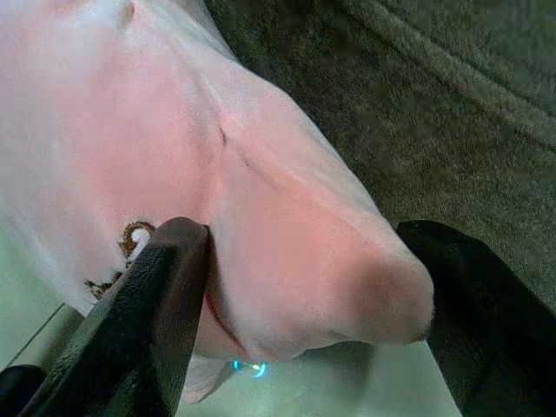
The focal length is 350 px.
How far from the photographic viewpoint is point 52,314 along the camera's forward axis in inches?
16.12

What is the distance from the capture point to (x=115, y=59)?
11.4 cm

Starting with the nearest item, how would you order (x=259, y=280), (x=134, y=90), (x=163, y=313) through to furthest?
(x=163, y=313) → (x=259, y=280) → (x=134, y=90)

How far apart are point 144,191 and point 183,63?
1.61 inches

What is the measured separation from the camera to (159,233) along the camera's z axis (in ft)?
0.272

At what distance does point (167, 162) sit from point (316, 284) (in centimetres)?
6.2

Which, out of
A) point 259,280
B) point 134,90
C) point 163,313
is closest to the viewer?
point 163,313

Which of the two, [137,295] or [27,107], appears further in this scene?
[27,107]

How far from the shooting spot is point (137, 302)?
0.063 meters

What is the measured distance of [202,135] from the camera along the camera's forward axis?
3.99 inches

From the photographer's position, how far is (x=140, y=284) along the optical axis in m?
0.066

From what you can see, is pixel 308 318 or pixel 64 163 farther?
pixel 64 163

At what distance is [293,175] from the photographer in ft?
0.257

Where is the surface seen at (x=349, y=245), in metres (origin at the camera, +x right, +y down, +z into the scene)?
(0.014, 0.008, 0.068)

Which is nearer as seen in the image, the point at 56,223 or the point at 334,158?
the point at 334,158

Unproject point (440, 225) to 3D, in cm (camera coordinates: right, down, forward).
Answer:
(3.7, 0.5, 8.0)

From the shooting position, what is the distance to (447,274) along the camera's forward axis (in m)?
0.070

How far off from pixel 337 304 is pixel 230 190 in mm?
42

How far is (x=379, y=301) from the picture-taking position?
0.066 meters

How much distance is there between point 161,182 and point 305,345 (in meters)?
0.064

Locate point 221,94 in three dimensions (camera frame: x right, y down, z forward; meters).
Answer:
(-0.016, -0.031, 0.098)

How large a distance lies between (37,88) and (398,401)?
416 mm
